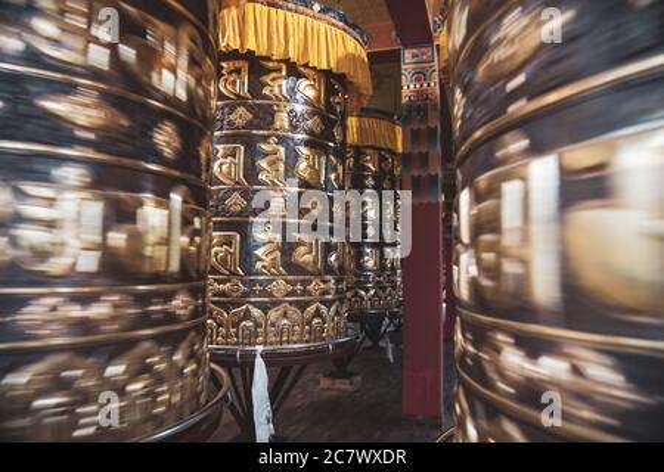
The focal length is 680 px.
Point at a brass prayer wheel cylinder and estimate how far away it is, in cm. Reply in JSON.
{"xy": [282, 165], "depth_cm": 303.6}
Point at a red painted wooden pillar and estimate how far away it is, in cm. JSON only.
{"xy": [422, 236], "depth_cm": 388.3}
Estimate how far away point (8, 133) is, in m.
1.676
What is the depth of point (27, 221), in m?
1.685
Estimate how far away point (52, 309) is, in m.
1.701
